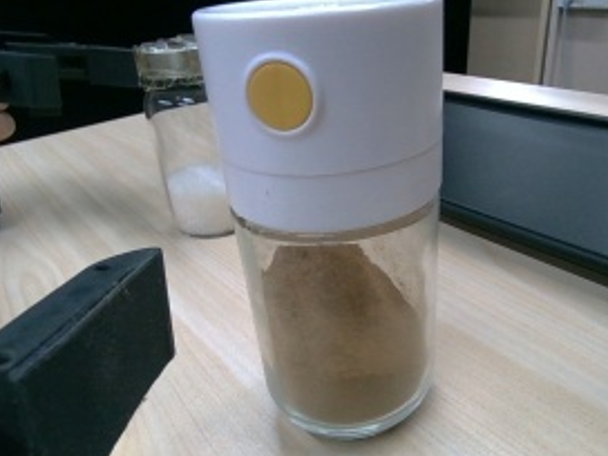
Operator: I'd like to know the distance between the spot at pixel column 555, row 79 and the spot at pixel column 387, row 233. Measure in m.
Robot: Roughly 1.795 m
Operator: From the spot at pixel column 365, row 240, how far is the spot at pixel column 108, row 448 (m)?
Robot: Roughly 0.076 m
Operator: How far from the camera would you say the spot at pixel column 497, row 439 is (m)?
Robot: Roughly 0.164 m
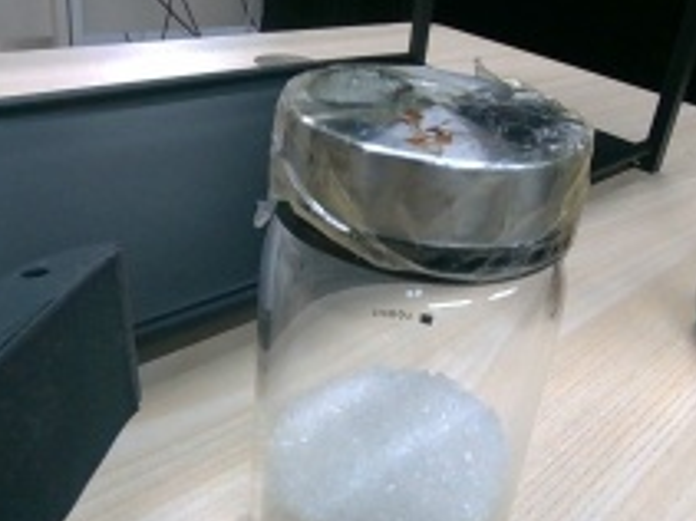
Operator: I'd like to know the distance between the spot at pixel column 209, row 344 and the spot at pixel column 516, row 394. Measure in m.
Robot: Roughly 0.128 m
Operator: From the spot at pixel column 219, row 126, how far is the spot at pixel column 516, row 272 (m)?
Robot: Roughly 0.308 m
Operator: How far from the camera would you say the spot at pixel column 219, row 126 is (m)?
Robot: Roughly 0.409 m
